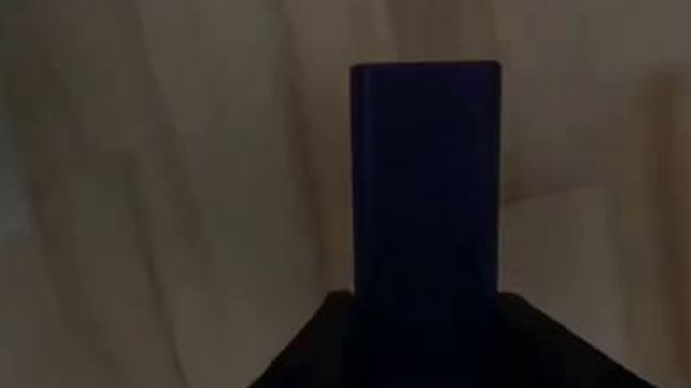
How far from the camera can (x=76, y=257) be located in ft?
0.45

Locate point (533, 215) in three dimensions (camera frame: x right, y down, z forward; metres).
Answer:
(0.046, 0.005, 0.138)

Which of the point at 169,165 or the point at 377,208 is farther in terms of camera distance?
the point at 169,165

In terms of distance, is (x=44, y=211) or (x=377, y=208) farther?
(x=44, y=211)

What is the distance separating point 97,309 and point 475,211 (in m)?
0.10

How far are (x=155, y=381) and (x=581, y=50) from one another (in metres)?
0.13

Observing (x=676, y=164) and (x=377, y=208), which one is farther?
(x=676, y=164)

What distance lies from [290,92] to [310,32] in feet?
0.05

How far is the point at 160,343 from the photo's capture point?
14.1cm

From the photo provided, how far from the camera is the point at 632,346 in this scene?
0.14 m

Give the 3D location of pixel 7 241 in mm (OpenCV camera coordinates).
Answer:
(-80, 11, 138)

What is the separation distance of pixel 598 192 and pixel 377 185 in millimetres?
74

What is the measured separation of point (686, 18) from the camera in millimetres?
132

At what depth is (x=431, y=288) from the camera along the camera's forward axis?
0.09m

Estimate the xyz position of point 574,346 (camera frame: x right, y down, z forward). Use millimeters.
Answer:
(32, 22, 78)

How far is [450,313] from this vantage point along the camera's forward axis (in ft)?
0.30

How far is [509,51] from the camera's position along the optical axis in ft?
0.44

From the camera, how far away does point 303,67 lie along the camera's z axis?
0.13 metres

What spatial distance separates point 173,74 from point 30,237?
52mm

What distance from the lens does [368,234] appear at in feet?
0.30
